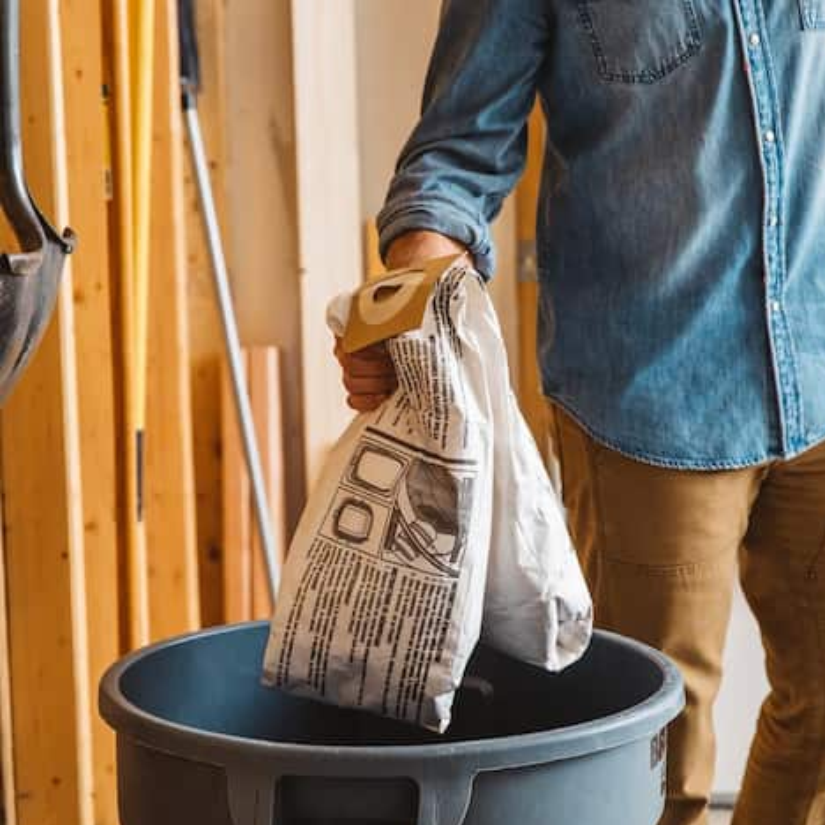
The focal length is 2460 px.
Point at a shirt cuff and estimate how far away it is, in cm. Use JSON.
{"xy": [441, 224], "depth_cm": 263.6}
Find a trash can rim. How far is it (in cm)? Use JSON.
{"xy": [385, 758], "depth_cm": 219.2}
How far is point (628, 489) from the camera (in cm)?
282.5
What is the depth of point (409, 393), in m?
2.347
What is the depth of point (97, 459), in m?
3.741
